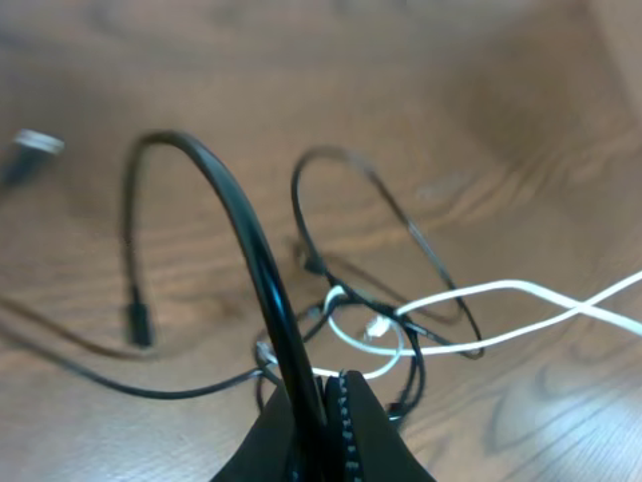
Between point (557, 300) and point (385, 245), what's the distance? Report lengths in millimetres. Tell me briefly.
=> Measured in 3D, the distance from point (557, 300) to point (385, 245) is 251 millimetres.
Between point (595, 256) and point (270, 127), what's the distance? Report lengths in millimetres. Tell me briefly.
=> Measured in 3D, the distance from point (595, 256) to point (270, 127) is 469 millimetres.
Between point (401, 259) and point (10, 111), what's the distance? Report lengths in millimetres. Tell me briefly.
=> Measured in 3D, the distance from point (401, 259) to point (10, 111) is 332 millimetres.
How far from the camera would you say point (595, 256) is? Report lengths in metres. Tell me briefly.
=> The distance between the lens and point (595, 256) is 0.574 metres.
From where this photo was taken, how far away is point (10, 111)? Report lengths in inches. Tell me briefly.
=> In this image, the depth of point (10, 111) is roughly 11.5 inches.
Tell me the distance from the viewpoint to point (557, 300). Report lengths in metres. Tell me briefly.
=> From the lens, point (557, 300) is about 0.514 metres away.
